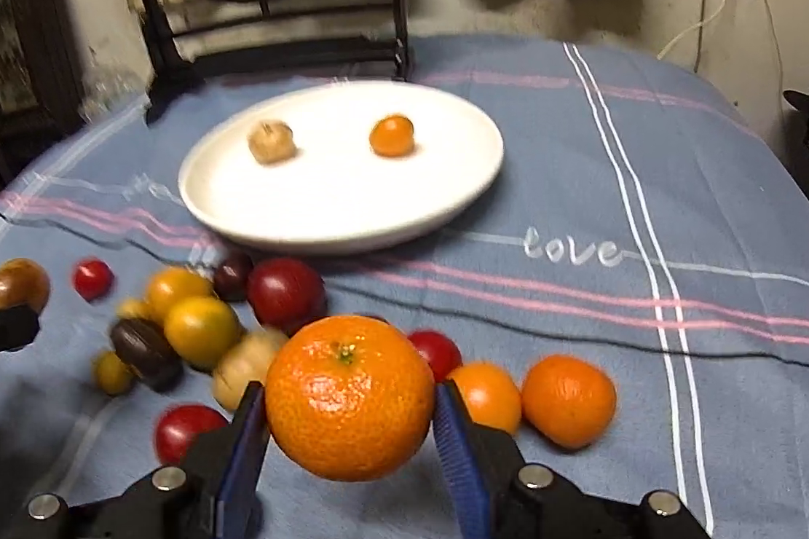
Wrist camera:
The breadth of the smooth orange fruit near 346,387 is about 4 centimetres.
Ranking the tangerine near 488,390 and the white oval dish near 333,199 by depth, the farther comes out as the white oval dish.
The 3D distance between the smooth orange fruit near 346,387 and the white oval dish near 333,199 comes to 25 centimetres.
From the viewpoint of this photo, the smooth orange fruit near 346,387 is 10 centimetres away.
